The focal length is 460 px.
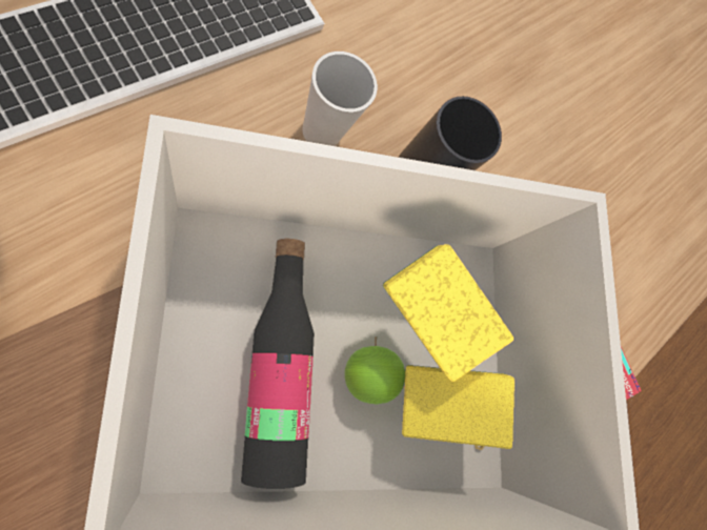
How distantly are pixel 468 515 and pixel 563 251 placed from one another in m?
0.26

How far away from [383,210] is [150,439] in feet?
1.03

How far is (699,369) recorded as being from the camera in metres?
1.49

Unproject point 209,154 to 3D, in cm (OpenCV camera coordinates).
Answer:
(-11.4, -8.8, 36.3)

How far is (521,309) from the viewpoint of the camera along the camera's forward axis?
1.716ft

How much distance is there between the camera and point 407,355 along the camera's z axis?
52.4 cm

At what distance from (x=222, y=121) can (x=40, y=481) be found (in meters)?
0.40

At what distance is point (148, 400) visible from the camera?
1.350ft

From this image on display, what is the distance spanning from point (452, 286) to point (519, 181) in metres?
0.11

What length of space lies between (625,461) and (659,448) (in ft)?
4.15

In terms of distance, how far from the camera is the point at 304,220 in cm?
51.0

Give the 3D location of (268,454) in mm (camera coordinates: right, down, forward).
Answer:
(-75, 167, 404)

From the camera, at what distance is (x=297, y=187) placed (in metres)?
0.42

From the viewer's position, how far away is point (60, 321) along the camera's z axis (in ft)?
1.42

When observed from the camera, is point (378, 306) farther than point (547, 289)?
Yes

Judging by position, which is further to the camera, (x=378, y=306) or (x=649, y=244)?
(x=649, y=244)

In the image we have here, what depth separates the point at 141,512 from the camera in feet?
1.19

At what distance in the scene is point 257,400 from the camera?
0.42 m

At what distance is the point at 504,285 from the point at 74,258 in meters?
0.47

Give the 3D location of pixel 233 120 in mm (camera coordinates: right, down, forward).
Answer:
(-139, -167, 528)
